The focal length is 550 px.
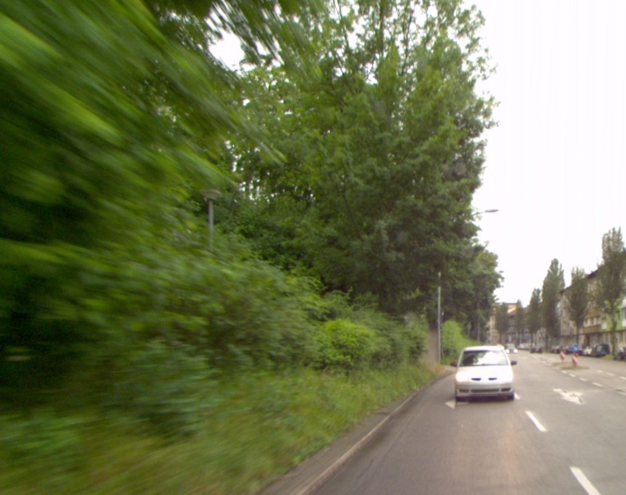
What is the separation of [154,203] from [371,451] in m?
5.14

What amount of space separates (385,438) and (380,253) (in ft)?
33.5

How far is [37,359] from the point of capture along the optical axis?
5404 millimetres

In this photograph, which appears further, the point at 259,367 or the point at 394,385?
the point at 394,385

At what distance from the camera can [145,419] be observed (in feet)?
18.7

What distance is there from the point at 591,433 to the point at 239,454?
6.53 m

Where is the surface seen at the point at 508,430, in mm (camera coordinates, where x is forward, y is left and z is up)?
(10014, -3830, -3574)

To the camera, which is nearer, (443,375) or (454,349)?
(443,375)

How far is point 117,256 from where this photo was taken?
6445 mm

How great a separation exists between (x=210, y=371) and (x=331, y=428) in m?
2.16

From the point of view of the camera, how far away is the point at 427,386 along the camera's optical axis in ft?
66.8

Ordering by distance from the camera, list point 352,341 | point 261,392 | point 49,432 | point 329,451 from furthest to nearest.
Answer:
point 352,341
point 261,392
point 329,451
point 49,432

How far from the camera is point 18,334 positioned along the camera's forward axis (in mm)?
5147

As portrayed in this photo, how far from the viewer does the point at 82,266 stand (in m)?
6.11

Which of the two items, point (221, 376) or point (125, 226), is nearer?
point (125, 226)

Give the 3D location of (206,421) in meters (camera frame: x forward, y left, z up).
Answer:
(5.94, 1.02, -1.78)

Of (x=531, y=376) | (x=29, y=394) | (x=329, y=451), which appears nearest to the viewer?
(x=29, y=394)

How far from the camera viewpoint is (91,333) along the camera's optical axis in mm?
5252

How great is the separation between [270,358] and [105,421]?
17.7ft

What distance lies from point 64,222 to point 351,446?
540 centimetres

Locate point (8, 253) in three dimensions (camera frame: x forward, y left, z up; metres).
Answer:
(5.46, 2.32, -0.12)

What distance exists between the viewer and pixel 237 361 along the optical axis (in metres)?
8.54

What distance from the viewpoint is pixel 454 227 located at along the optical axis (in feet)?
66.8
